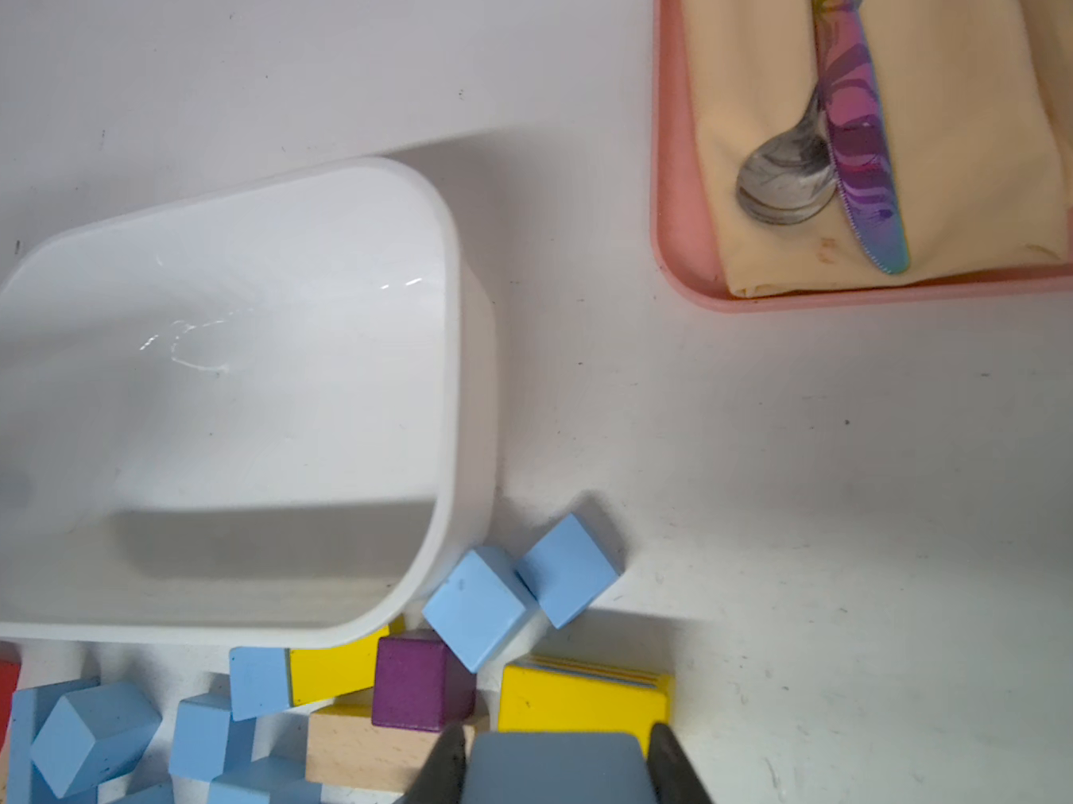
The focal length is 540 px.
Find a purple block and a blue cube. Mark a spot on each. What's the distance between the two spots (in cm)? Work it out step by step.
Purple block: at (425, 684), depth ≈ 19.4 cm
Blue cube: at (568, 572), depth ≈ 20.1 cm
Difference across the image ≈ 6.4 cm
Depth difference = 20.1 - 19.4 = 0.7 cm
Distance = √(difference across the image² + depth difference²) = √(6.4² + 0.7²) = 6.4 cm
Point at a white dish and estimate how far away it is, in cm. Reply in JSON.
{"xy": [223, 462], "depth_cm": 27.3}
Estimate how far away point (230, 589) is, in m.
0.257
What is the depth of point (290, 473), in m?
0.260
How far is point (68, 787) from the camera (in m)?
0.233
